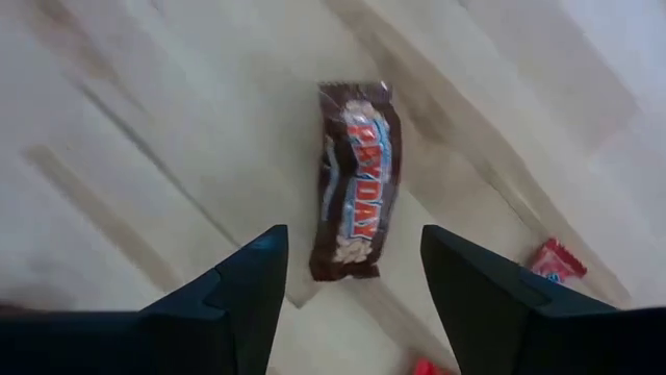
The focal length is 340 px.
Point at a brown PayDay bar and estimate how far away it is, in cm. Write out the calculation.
Location: (357, 179)
Endpoints: (351, 277), (362, 82)
Size in the image = √((362 − 351)² + (277 − 82)²) = 195 px
True size ≈ 9.3 cm
Depth = focal length × true size / size in the image = 340 × 9.3 / 195 = 16.2 cm
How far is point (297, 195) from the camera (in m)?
0.178
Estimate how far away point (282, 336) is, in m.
0.182
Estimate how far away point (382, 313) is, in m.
0.185
